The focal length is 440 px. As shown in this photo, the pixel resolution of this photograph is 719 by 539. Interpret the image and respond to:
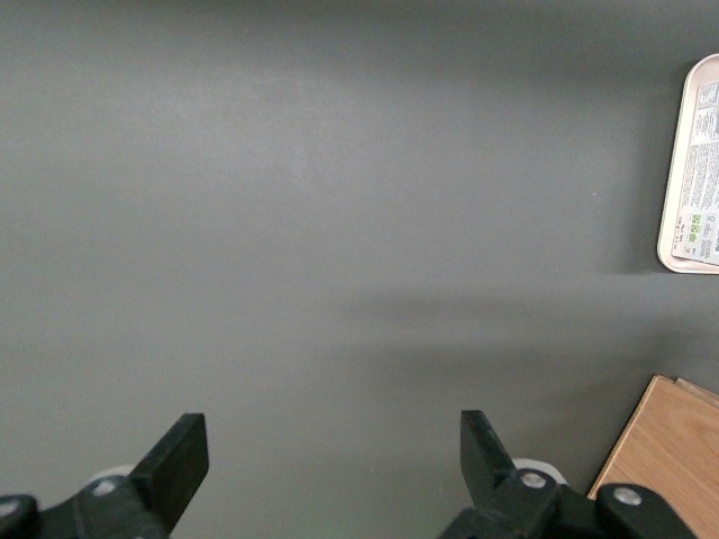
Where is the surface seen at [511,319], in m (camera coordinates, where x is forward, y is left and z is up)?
(0.577, -0.198, -0.058)

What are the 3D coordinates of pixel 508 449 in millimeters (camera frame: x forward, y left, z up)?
(664, -223, -267)

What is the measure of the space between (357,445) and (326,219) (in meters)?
0.321

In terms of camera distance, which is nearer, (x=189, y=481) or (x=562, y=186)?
(x=189, y=481)

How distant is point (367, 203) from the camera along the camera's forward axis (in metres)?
0.549

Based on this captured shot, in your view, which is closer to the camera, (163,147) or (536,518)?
(536,518)

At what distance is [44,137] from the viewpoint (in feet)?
1.737

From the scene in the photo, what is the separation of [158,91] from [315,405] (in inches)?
17.64

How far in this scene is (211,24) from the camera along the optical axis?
0.508 meters

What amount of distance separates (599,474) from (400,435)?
0.310m

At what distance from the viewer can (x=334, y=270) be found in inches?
22.28

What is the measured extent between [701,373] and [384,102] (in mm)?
557

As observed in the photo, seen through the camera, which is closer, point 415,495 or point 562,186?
point 562,186

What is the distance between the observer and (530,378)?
1.951 ft

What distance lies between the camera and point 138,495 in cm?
9.9

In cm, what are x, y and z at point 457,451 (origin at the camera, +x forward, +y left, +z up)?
(66.5, -14.6, -27.1)

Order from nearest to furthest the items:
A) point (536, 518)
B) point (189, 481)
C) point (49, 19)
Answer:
point (536, 518)
point (189, 481)
point (49, 19)

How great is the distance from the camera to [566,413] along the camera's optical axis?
1.987 feet

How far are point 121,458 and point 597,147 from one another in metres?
0.802

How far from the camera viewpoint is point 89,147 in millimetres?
532

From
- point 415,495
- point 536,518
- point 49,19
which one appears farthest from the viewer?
point 415,495

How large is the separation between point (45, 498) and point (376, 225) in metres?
0.669

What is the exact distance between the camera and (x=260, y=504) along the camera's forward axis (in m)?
0.635
